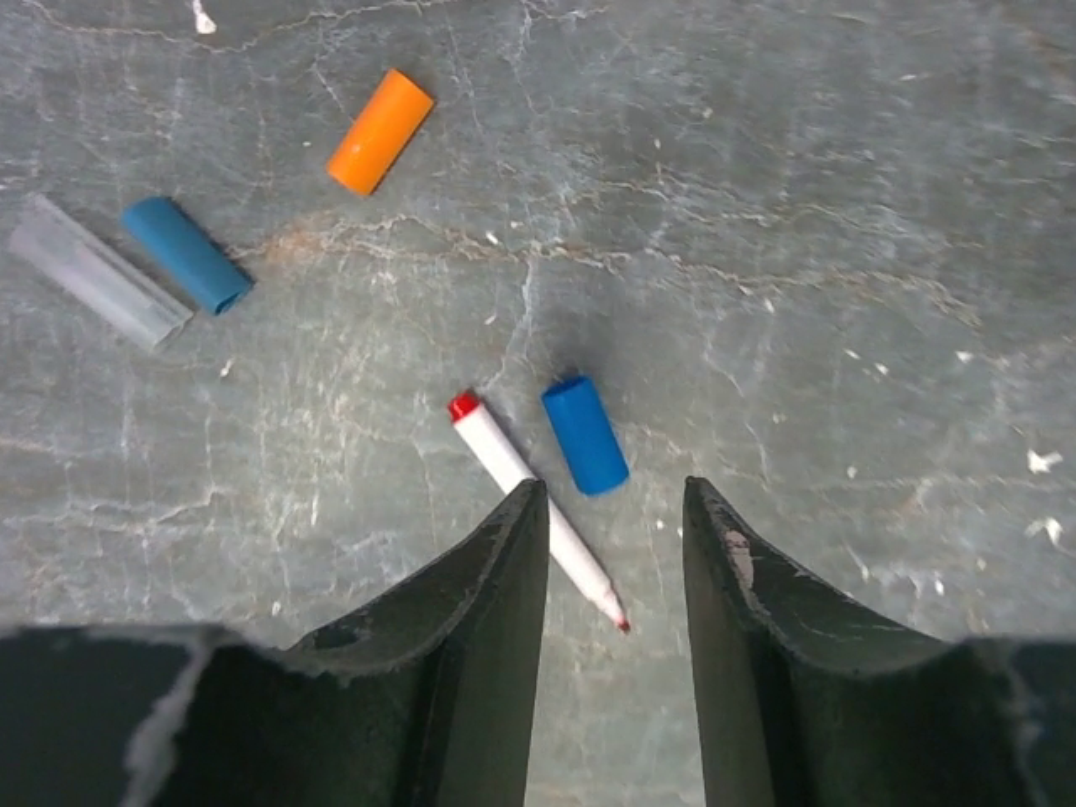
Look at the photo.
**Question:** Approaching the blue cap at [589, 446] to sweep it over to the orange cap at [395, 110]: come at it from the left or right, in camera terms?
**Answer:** Right.

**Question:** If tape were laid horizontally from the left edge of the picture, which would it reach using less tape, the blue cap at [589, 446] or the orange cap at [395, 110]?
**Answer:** The orange cap.

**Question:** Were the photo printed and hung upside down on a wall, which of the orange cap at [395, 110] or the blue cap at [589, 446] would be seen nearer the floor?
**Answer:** The orange cap.

